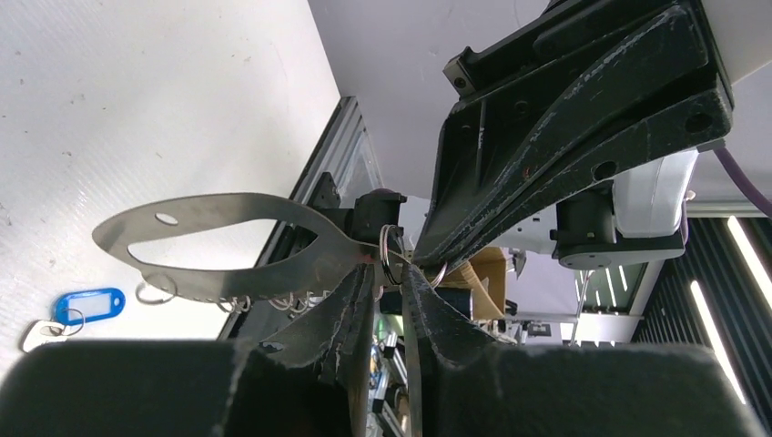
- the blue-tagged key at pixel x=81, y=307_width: 2.2 cm
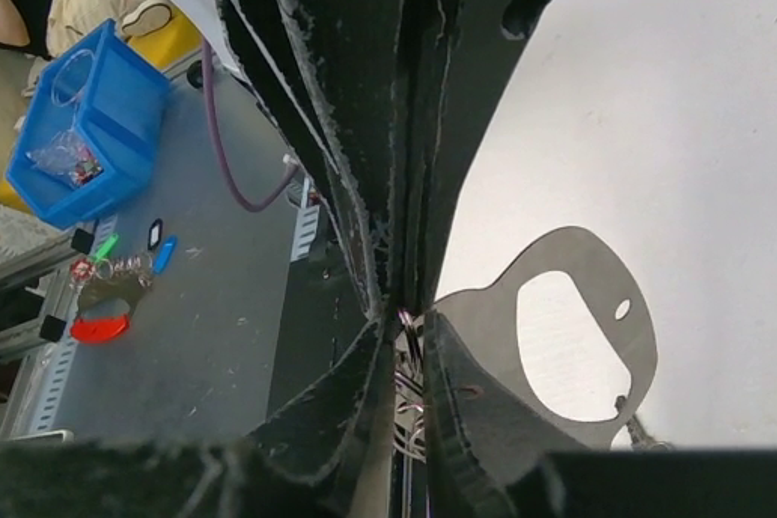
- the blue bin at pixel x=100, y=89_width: 24.7 cm
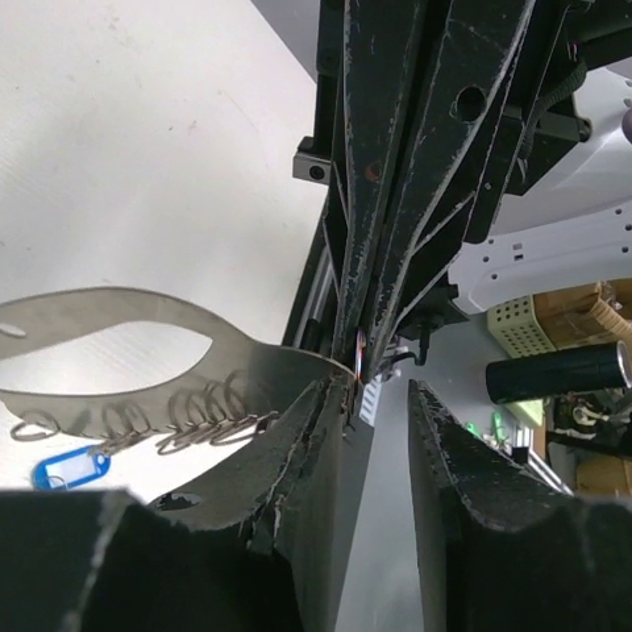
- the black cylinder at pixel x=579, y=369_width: 6.3 cm
